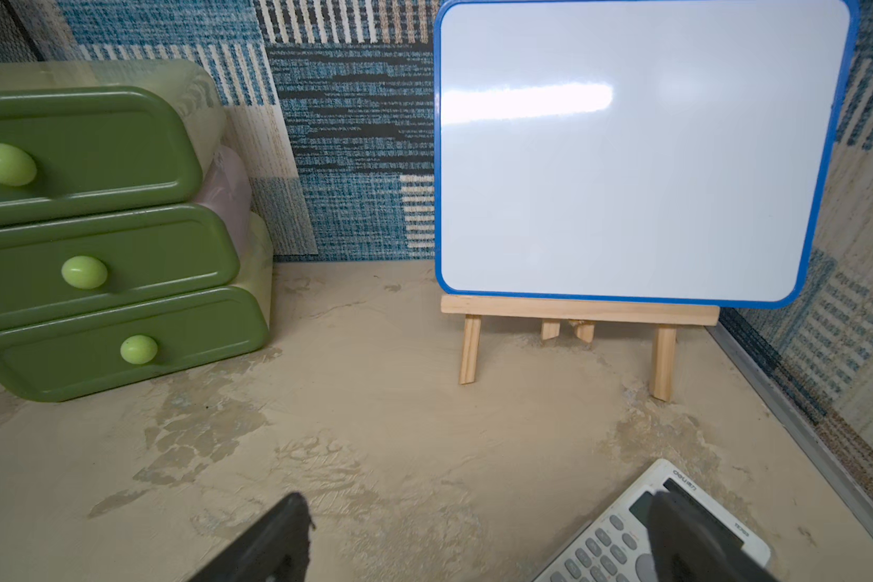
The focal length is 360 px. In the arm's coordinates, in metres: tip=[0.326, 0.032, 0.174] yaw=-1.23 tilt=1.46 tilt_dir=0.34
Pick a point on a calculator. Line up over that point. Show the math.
Calculator: at (593, 575)
Spot straight below the gripper: below the picture
Offset right in the picture ≈ 0.064 m
Offset up in the picture ≈ 0.046 m
Picture right, in the arm's axes = (cos(yaw), sin(yaw)) = (cos(-1.23), sin(-1.23)) = (0.334, -0.942)
Picture up, in the arm's axes = (-sin(yaw), cos(yaw)) = (0.942, 0.334)
Move = offset right × picture right + offset up × picture up = 0.064 × (0.334, -0.942) + 0.046 × (0.942, 0.334) = (0.065, -0.045) m
New position = tip + move = (0.326, 0.032) + (0.065, -0.045) = (0.391, -0.013) m
Distance to move = √(0.065² + (-0.045)²) = 0.079 m
Already lined up (within 0.02 m)? 0.079 ≥ 0.02, so no
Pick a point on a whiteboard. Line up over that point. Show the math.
Whiteboard: at (632, 154)
Spot straight below the gripper: below the picture
Offset right in the picture ≈ 0.117 m
Offset up in the picture ≈ 0.242 m
Picture right, in the arm's axes = (cos(yaw), sin(yaw)) = (cos(-1.23), sin(-1.23)) = (0.334, -0.942)
Picture up, in the arm's axes = (-sin(yaw), cos(yaw)) = (0.942, 0.334)
Move = offset right × picture right + offset up × picture up = 0.117 × (0.334, -0.942) + 0.242 × (0.942, 0.334) = (0.267, -0.029) m
New position = tip + move = (0.326, 0.032) + (0.267, -0.029) = (0.593, 0.003) m
Distance to move = √(0.267² + (-0.029)²) = 0.269 m
Already lined up (within 0.02 m)? 0.269 ≥ 0.02, so no
